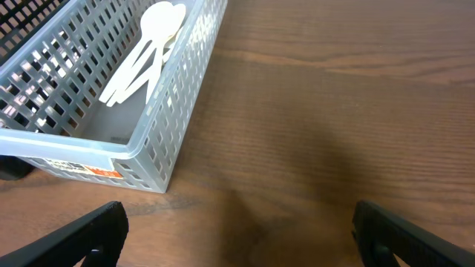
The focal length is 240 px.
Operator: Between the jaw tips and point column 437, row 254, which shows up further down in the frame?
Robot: In the frame, point column 437, row 254 appears further down.
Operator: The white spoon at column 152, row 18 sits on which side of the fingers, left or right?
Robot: The side of the gripper that the white spoon at column 152, row 18 is on is the left.
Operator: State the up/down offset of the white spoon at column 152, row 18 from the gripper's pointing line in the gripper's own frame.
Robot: For the arm to point straight at the white spoon at column 152, row 18, its up/down shift in the gripper's own frame is 76 mm up.
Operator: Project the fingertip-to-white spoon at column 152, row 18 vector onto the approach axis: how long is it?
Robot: Only counting the approach direction, the white spoon at column 152, row 18 is forward of the fingertip plane by 272 mm.
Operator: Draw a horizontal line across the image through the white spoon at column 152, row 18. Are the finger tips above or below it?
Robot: In the image, the finger tips are below the white spoon at column 152, row 18.
